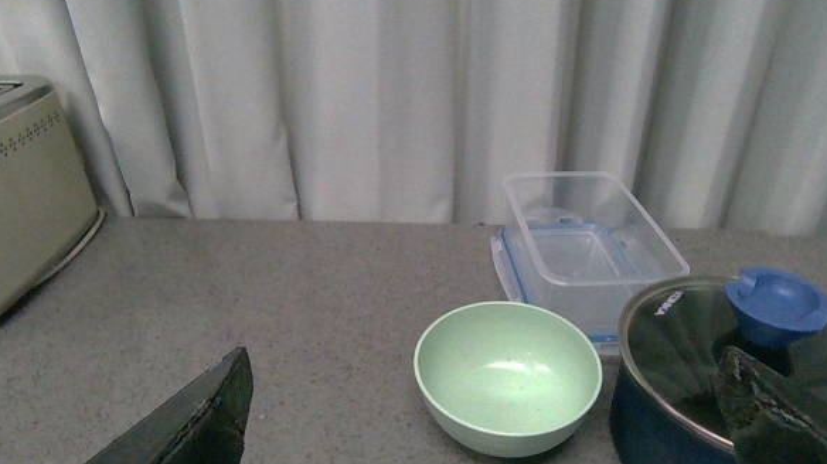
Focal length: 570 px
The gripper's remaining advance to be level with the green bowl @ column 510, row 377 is 27 centimetres.
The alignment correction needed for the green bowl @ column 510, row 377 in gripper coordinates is 6 centimetres right and 26 centimetres down.
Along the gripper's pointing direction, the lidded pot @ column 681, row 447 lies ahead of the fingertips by 15 centimetres.
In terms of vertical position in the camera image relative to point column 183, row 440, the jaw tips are further up.
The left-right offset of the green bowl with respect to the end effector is 6 centimetres right.
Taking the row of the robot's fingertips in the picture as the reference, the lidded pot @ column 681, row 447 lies below it.
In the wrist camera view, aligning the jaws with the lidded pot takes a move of 15 centimetres right and 21 centimetres down.
